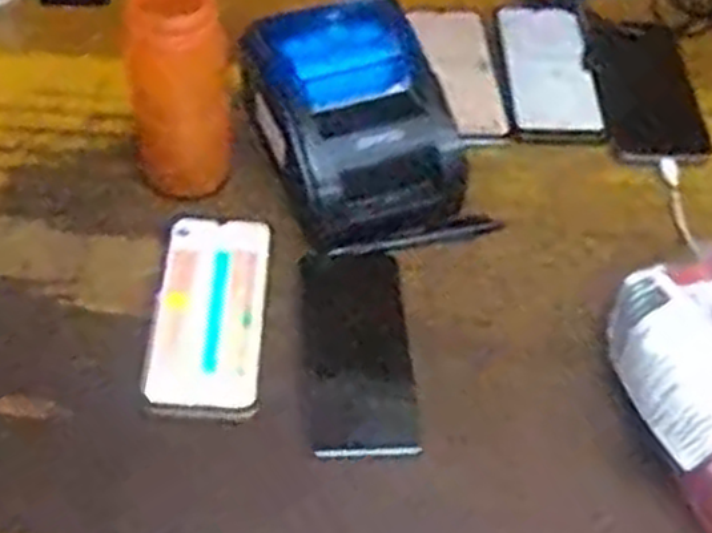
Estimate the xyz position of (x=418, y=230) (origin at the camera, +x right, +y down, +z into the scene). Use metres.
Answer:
(0.047, -0.027, 0.770)

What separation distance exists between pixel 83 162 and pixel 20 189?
5.4cm

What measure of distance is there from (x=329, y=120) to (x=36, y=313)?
0.257m

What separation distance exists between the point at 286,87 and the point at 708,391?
365 mm

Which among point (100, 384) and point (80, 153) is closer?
point (100, 384)

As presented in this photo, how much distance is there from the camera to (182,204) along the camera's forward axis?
0.778m

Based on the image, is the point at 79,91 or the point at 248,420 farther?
the point at 79,91

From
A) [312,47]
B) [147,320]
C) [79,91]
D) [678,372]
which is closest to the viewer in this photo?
[678,372]

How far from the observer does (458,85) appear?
86.7 cm

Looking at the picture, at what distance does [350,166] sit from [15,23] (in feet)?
1.256

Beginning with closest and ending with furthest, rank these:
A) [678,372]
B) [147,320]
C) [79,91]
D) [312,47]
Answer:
[678,372] → [147,320] → [312,47] → [79,91]

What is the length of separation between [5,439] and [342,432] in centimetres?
22.0

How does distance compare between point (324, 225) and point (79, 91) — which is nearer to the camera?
point (324, 225)

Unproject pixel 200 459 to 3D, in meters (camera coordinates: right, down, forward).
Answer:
(-0.102, 0.126, 0.668)

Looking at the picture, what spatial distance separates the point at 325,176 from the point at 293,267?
7.2 cm

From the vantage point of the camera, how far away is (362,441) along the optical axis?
26.46 inches

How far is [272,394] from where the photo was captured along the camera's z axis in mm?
683

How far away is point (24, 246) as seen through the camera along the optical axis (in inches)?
30.13

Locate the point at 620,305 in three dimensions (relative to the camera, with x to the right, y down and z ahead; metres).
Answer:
(0.174, 0.025, 0.686)

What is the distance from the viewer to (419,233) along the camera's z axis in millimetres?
770

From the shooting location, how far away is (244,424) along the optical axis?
2.213ft

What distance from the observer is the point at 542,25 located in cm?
93.5

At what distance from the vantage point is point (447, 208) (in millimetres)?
775
